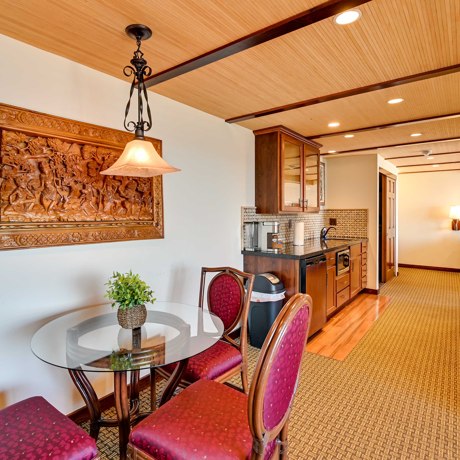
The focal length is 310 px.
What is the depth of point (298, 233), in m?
4.37
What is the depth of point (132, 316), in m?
1.71
